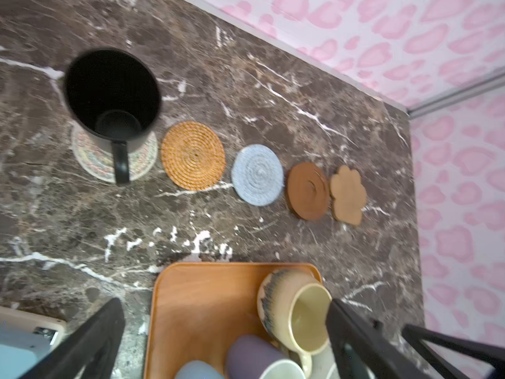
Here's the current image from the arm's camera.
How far does the TCP still need to travel forward to reach the level of the black cup?
A) 36.8 cm
B) 22.4 cm
B
Tell me how to nudge the arm so it's aiming right at the black cup.
A) 13.3 cm right, 7.1 cm down
B) 13.3 cm left, 7.1 cm down
C) 13.3 cm right, 7.1 cm up
D) 13.3 cm left, 7.1 cm up
D
please estimate depth for the orange-brown tray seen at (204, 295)
A) 32.0 cm
B) 55.2 cm
C) 95.2 cm
D) 164.1 cm
A
Within 3 cm, is the end effector aimed at the rattan coaster seen at (192, 146)?
A) Yes
B) No
B
